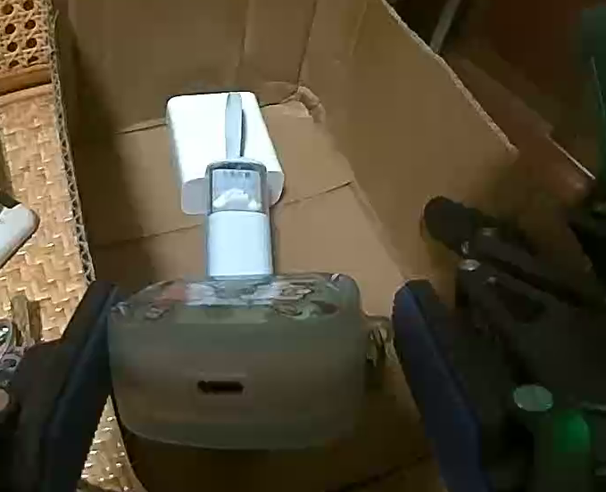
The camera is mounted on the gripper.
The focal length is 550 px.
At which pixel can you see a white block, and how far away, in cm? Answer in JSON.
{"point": [211, 138], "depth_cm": 28.0}

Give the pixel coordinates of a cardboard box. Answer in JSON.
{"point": [447, 102]}

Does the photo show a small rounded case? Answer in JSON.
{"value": true}

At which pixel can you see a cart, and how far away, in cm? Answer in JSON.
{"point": null, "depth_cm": null}

